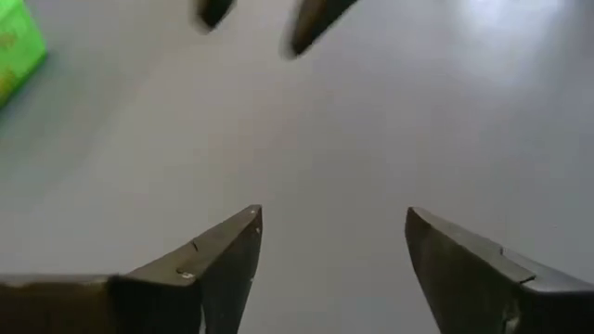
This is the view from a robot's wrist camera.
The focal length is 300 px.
Question: Length of the straight line joining the spot at pixel (259, 313) and the spot at pixel (197, 71) in cm?
Answer: 24 centimetres

Question: Estimate depth: the spot at pixel (363, 55). Report lengths in cm.
Answer: 33 centimetres

Question: Given the spot at pixel (259, 313) and the spot at pixel (551, 34), return the one closer to the camera.
Answer: The spot at pixel (259, 313)

Question: Which lies at a shorter distance from the camera: the spot at pixel (147, 62) or the spot at pixel (232, 227)?
Answer: The spot at pixel (232, 227)

Question: Tell me how far into the scene the spot at pixel (236, 80) sits, measured from the camera. Report lengths in cm.
Answer: 31 centimetres

Question: Say how far the spot at pixel (232, 227) is from the spot at pixel (236, 80). Report lengths in cm.
Answer: 25 centimetres

